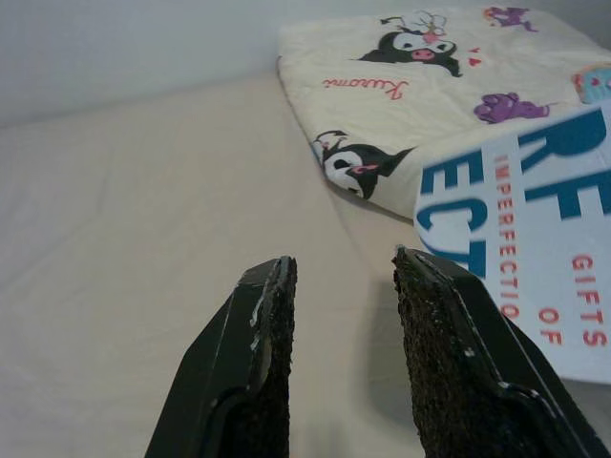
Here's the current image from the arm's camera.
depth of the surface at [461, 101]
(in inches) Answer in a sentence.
The picture puts the surface at [461, 101] at a depth of 24.1 in.
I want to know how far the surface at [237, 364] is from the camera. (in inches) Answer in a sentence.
Looking through the camera, the surface at [237, 364] is about 2.5 in away.
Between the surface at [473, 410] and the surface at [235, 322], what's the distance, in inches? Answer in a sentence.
In the real scene, the surface at [473, 410] and the surface at [235, 322] are separated by 1.7 in, point to point.
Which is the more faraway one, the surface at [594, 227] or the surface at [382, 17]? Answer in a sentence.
Out of the surface at [594, 227] and the surface at [382, 17], the one further from the camera is the surface at [382, 17].
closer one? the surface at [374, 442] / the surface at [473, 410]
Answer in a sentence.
Of the surface at [374, 442] and the surface at [473, 410], the lower depth value goes to the surface at [473, 410].
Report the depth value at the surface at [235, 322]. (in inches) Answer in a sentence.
The camera is separated from the surface at [235, 322] by 2.8 in.
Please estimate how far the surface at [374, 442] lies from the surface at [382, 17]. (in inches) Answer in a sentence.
The real-world distance between the surface at [374, 442] and the surface at [382, 17] is approximately 32.7 in.
